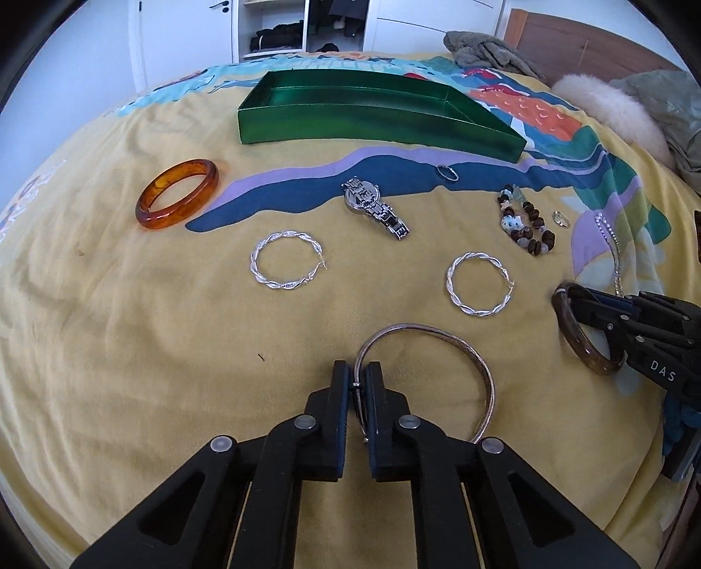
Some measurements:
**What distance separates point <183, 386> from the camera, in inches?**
about 3.8 in

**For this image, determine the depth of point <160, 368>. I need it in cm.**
about 9.9 cm

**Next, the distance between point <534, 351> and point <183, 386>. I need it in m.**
about 0.174 m

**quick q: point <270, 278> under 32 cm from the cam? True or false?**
true

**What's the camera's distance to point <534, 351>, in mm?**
about 120 mm

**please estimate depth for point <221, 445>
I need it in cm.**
about 6.2 cm

